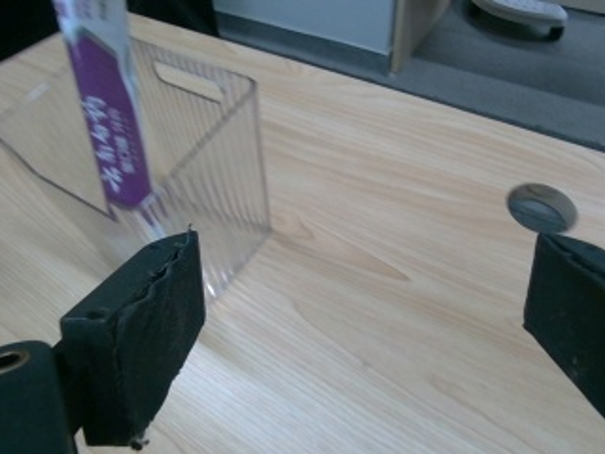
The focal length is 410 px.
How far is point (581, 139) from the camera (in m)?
1.234
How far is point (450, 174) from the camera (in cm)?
32.4
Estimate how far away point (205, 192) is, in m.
0.201
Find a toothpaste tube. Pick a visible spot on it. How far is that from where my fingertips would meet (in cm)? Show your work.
Where the fingertips would meet: at (362, 250), depth ≈ 11.2 cm
Toothpaste tube: at (93, 19), depth ≈ 21.0 cm
Forward = object depth - fingertip depth = 21.0 - 11.2 = 9.8 cm
Right of the fingertips ≈ -13.1 cm
Down from the fingertips ≈ -11.3 cm
Total distance = √(forward² + right² + down²) = √(9.8² + (-13.1)² + (-11.3)²) = 19.9 cm
